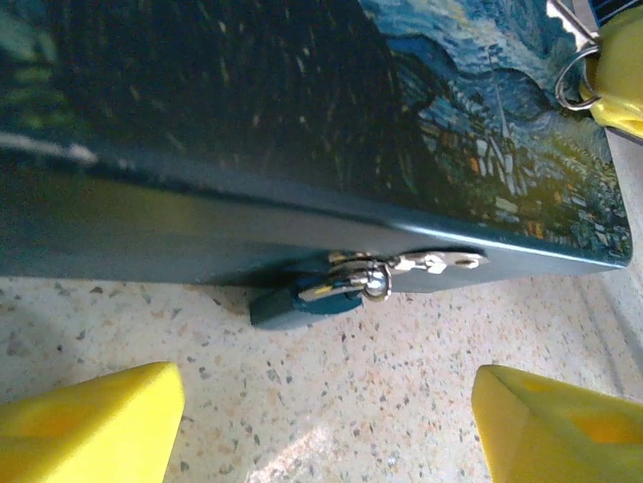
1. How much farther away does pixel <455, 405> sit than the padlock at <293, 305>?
6.7 cm
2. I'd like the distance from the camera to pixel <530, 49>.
10.4 cm
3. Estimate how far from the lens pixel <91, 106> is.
3.5 cm
